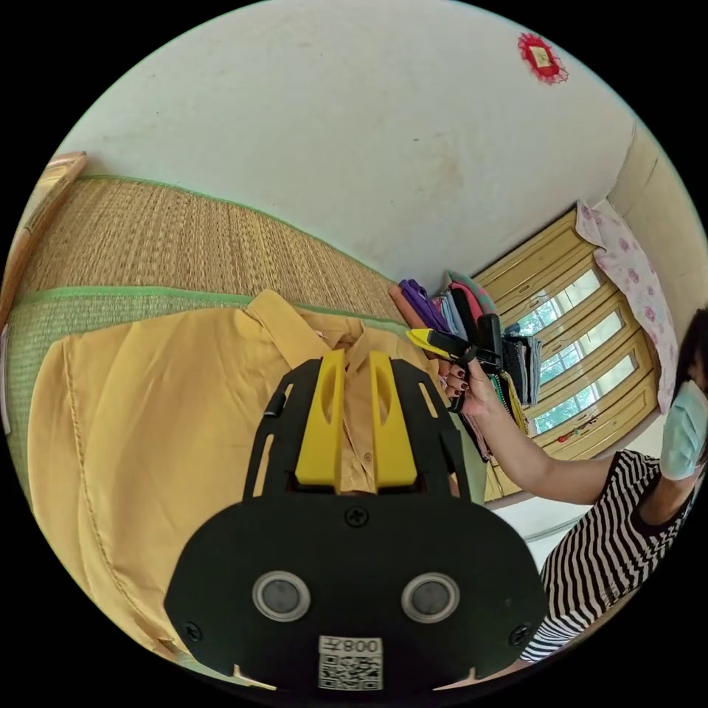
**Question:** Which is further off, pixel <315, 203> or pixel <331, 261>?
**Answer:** Of pixel <315, 203> and pixel <331, 261>, the one with the larger depth is pixel <331, 261>.

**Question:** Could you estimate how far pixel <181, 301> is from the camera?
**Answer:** The distance from the camera to pixel <181, 301> is 19.5 centimetres.

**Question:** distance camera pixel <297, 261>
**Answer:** In this image, the depth of pixel <297, 261> is roughly 43.1 centimetres.

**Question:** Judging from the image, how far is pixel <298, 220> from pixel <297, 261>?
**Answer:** Taking depth into account, pixel <298, 220> and pixel <297, 261> are 17.1 centimetres apart.

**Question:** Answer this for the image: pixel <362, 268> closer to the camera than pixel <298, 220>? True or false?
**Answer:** False.

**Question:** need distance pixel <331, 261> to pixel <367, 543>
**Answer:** From pixel <331, 261> to pixel <367, 543> it is 62.1 centimetres.

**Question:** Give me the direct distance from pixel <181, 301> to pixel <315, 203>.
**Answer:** The vector from pixel <181, 301> to pixel <315, 203> has a length of 44.6 centimetres.

